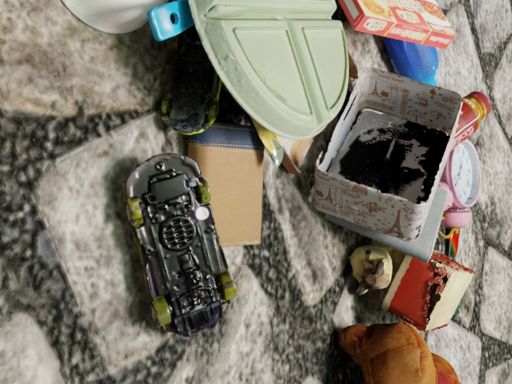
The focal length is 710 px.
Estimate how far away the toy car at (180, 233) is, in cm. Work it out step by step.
Opposite edges: (156, 155), (202, 330)
Real size ≈ 15.1 cm
Size in pixels = √((202 − 156)² + (330 − 155)²) = 181 px
Depth = focal length × real size ÷ size in pixels = 710 × 15.1 ÷ 181 = 59.2 cm
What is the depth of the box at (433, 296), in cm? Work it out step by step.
Opposite edges: (445, 255), (410, 324)
Real size ≈ 9.7 cm
Size in pixels = √((445 − 410)² + (324 − 255)²) = 77 px
Depth = focal length × real size ÷ size in pixels = 710 × 9.7 ÷ 77 = 89.4 cm
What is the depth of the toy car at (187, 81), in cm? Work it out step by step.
Opposite edges: (194, 28), (169, 127)
Real size ≈ 9.1 cm
Size in pixels = √((194 − 169)² + (127 − 28)²) = 102 px
Depth = focal length × real size ÷ size in pixels = 710 × 9.1 ÷ 102 = 63.3 cm
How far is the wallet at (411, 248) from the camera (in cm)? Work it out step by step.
Opposite edges: (325, 215), (431, 257)
Real size ≈ 13.4 cm
Size in pixels = √((431 − 325)² + (257 − 215)²) = 114 px
Depth = focal length × real size ÷ size in pixels = 710 × 13.4 ÷ 114 = 83.5 cm
